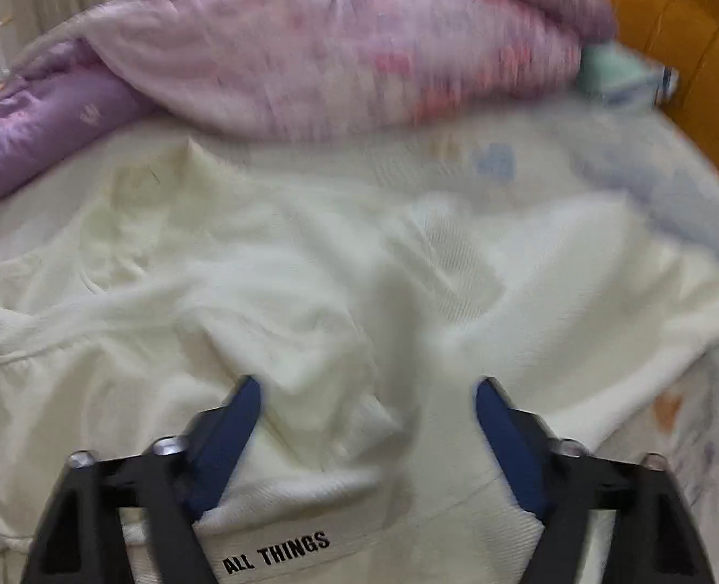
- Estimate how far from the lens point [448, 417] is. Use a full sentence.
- From the lens, point [448, 417] is about 7.1 inches away.
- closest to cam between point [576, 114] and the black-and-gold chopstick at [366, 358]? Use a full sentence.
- The camera can't see the black-and-gold chopstick from here.
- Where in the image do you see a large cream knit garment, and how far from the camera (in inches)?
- [313, 279], 9.3 inches
